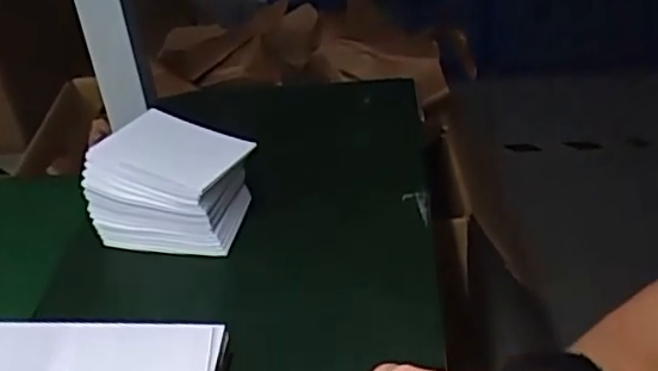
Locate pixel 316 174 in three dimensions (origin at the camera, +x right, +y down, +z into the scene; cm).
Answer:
(-1.4, -1.2, 79.2)

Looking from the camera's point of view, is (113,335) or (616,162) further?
(616,162)

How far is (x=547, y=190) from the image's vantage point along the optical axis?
6.010 feet

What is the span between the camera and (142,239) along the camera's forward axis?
22.58 inches

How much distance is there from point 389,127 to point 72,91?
693mm

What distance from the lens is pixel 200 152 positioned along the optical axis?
1.823 ft

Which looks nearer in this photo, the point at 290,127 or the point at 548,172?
the point at 290,127

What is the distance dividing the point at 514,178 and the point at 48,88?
3.816 ft

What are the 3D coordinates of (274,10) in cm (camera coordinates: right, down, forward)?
(-9.9, -32.1, 132.8)

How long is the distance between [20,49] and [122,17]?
44.29 inches

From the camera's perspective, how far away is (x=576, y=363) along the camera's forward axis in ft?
0.94

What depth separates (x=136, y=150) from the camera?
54.1 centimetres

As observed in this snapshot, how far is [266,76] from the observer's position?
1.22 metres

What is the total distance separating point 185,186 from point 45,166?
2.252 ft

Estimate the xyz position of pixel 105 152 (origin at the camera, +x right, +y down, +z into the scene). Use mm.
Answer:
(-168, -25, 546)

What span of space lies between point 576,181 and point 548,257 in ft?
0.70

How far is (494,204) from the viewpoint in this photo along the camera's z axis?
6.115 ft

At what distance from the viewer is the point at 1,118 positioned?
1836 mm

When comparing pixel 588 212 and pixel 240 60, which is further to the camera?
pixel 588 212

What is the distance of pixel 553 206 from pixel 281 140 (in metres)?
1.25

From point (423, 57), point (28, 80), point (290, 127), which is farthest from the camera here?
point (28, 80)

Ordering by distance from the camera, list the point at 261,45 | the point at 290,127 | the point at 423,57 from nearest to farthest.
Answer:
the point at 290,127, the point at 423,57, the point at 261,45

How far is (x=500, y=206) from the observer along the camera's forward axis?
1.88 metres
